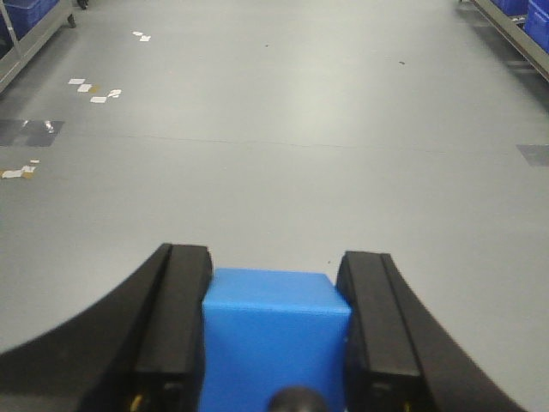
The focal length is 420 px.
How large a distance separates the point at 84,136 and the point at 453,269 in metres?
1.42

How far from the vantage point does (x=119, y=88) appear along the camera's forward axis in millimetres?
1967

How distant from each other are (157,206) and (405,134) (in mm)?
1035

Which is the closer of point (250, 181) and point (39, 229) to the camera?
point (39, 229)

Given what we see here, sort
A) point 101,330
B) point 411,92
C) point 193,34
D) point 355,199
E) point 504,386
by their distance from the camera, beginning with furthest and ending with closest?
point 193,34 > point 411,92 > point 355,199 > point 504,386 > point 101,330

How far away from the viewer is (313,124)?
1.80 m

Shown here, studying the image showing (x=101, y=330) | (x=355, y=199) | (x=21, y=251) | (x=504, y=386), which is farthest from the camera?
(x=355, y=199)

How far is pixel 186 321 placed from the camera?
9.7cm

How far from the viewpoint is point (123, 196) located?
1.46 m

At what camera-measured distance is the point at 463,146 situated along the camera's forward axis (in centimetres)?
170.6

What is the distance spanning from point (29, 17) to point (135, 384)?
2310 millimetres

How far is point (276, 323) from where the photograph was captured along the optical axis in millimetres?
110

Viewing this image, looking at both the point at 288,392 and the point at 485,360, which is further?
the point at 485,360

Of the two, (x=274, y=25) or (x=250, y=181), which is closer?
(x=250, y=181)

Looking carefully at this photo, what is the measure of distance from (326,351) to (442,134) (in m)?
1.82

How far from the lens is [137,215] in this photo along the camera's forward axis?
1.40 metres

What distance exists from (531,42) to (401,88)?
0.60 m

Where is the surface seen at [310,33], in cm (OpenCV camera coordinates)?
(26.5, -87.7, 244.7)

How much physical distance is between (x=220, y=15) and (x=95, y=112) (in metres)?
1.18

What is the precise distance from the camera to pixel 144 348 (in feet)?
0.29

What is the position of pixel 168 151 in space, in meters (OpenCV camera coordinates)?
(-0.371, -0.137, 1.643)

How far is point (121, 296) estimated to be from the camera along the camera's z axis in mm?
98

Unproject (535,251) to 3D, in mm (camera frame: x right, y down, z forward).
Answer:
(838, 199, 1326)
